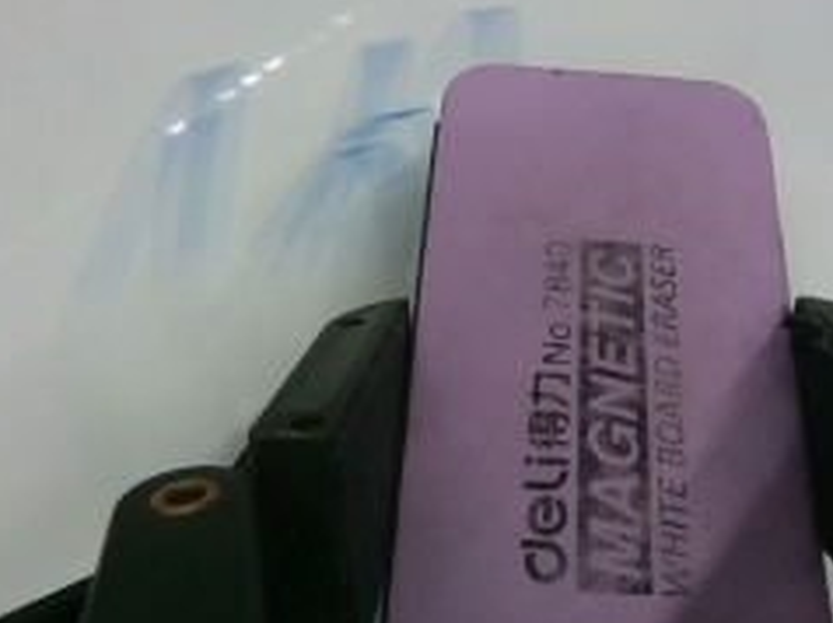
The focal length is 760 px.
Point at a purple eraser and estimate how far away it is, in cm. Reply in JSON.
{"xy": [607, 621], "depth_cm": 7.5}
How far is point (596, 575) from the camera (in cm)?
7.7
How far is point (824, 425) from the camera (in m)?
0.08
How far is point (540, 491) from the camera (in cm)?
8.0
